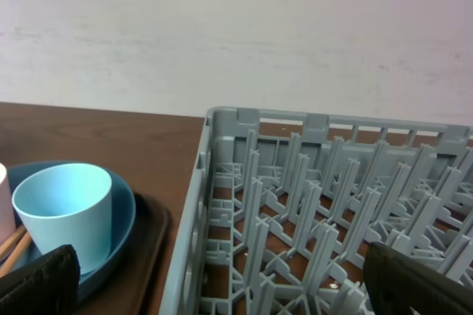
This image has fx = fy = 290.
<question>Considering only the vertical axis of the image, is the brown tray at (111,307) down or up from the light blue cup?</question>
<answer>Down.</answer>
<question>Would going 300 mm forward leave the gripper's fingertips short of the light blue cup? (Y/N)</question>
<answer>N.</answer>
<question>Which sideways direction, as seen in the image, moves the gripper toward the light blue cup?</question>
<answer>Left.</answer>
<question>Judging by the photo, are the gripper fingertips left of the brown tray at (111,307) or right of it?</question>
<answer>Right.</answer>
